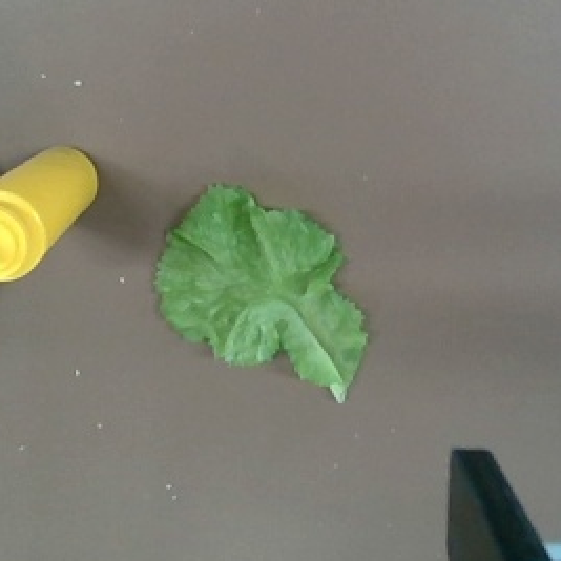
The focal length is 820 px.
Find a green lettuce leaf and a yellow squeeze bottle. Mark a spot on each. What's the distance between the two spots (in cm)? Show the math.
Green lettuce leaf: at (246, 272), depth ≈ 54.5 cm
Yellow squeeze bottle: at (3, 230), depth ≈ 39.3 cm
Difference across the image ≈ 12.0 cm
Depth difference = 54.5 - 39.3 = 15.2 cm
Total distance = √(difference across the image² + depth difference²) = √(12.0² + 15.2²) = 19.4 cm
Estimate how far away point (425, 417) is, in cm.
57.2
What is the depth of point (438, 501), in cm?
58.4
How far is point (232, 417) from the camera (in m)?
0.57
